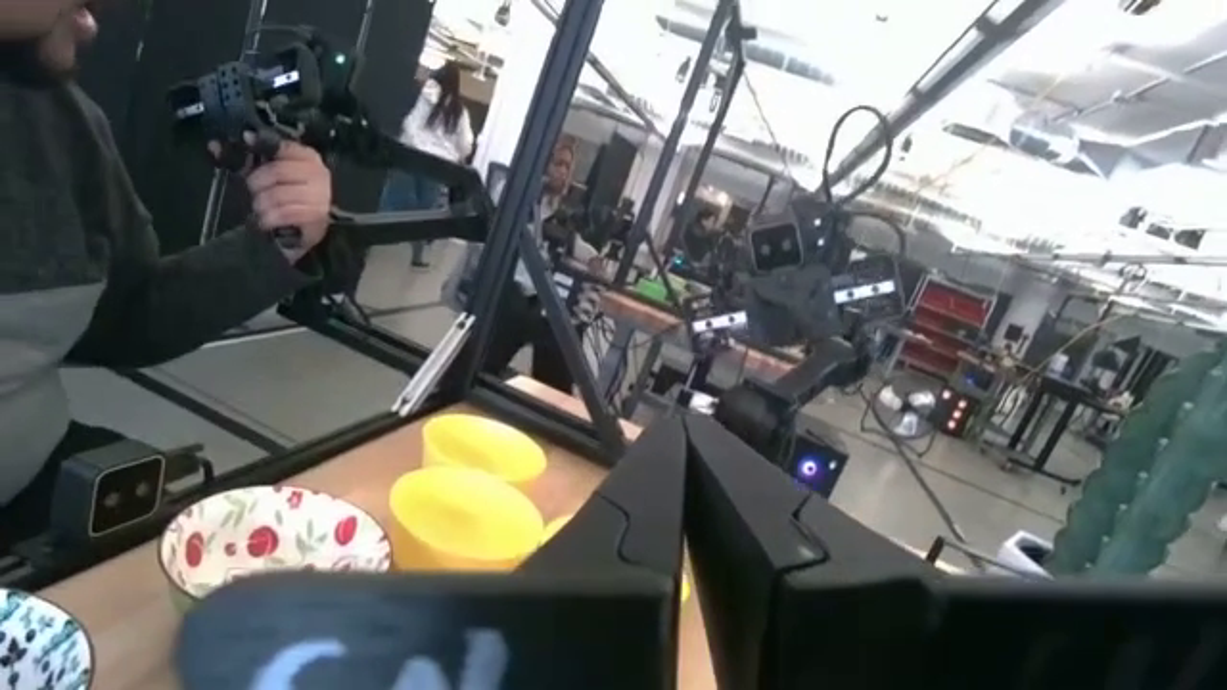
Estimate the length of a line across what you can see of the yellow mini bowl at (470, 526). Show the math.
Actual span ≈ 12.5 cm
Opposite edges: (395, 518), (541, 518)
Span in pixels = 541 - 395 = 146 px
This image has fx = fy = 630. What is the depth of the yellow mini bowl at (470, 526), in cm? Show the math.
Distance = focal length · actual span / span in pixels = 630 · 12.5 / 146 = 53.9 cm
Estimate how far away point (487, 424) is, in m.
0.70
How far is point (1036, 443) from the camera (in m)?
4.20
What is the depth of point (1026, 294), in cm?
419.0
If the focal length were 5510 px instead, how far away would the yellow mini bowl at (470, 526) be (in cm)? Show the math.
Distance = focal length · actual span / span in pixels = 5510 · 12.5 / 146 = 471.7 cm
